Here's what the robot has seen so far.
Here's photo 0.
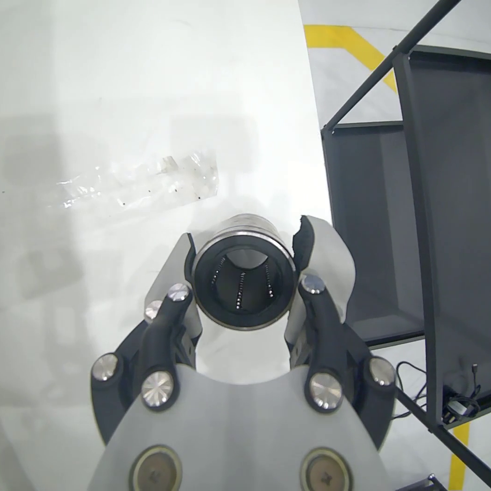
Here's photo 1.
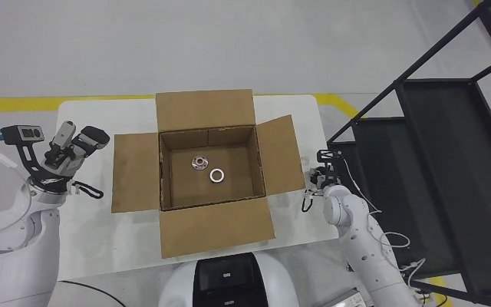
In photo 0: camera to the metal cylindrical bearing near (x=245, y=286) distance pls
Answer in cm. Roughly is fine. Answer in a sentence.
I'd estimate 13 centimetres.

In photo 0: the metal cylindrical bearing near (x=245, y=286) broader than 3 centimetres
Yes.

